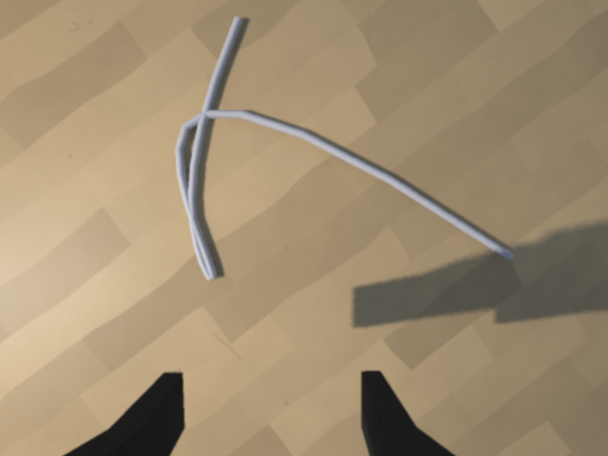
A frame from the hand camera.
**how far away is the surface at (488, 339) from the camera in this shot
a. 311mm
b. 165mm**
b.

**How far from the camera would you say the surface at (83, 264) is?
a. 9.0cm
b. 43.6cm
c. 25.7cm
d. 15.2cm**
d.

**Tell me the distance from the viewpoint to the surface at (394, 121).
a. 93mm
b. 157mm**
b.

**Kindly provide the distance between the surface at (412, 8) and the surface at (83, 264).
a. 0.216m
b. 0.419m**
a.

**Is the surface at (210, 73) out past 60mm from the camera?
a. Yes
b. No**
a.

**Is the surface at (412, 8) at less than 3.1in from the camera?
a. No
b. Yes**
a.

